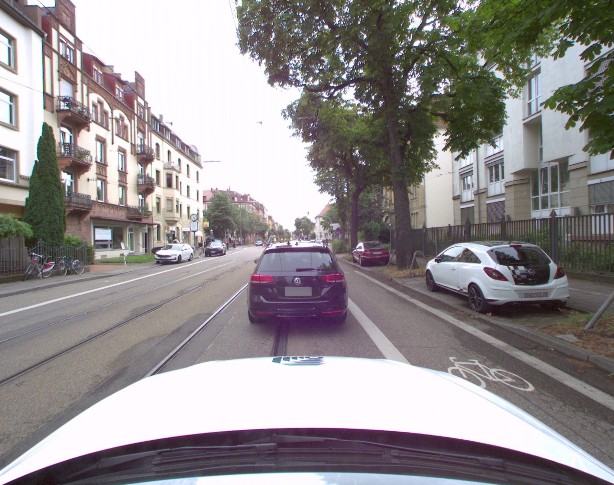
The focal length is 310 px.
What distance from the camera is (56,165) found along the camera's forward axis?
15.3 meters

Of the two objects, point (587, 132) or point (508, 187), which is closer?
point (587, 132)

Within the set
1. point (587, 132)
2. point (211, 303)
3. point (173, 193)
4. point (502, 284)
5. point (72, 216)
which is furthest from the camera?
point (173, 193)

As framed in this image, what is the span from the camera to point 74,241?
20.8 m

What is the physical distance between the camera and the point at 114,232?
111 feet

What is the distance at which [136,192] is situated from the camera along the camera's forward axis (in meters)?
33.6

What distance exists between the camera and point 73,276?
48.1 ft

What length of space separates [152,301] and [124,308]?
907mm

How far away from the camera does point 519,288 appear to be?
6.38 m

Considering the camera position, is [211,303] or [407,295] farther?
[407,295]

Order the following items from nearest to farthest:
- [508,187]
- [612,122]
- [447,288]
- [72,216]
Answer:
1. [612,122]
2. [447,288]
3. [508,187]
4. [72,216]

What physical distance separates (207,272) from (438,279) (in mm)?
10837

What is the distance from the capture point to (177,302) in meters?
7.72

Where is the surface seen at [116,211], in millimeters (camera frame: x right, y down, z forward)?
(-18534, -2930, 29526)

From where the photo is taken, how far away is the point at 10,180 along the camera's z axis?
18.9 metres

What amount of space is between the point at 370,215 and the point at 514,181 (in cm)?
1862

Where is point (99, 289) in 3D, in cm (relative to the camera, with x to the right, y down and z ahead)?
(-717, 159, 1052)

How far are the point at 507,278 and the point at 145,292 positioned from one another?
9515mm

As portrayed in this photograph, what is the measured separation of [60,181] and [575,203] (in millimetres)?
26499

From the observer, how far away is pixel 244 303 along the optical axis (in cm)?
740

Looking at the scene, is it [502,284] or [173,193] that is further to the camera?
[173,193]

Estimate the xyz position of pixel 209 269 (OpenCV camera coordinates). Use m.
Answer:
(-5.35, 1.44, 16.89)

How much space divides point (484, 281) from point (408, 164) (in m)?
8.84
